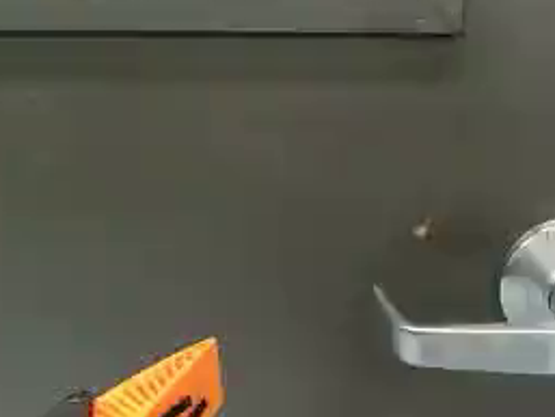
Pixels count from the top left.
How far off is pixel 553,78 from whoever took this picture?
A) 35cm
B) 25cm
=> B)
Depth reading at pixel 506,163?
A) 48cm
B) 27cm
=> B)
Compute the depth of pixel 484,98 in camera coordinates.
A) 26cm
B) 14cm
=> A)
